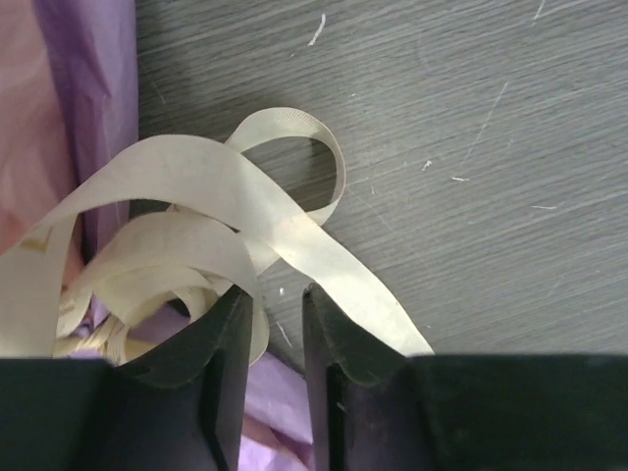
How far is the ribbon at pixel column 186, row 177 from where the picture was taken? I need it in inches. That's 5.6 inches.
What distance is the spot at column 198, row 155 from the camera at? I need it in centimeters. 15.0 centimeters from the camera.
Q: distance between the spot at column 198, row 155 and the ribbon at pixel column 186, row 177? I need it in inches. Roughly 0.4 inches.
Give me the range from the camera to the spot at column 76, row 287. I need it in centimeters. 13.2 centimeters or so.
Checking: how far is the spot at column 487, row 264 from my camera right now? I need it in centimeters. It's about 21.7 centimeters away.
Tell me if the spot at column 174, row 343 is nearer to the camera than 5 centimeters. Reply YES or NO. NO.
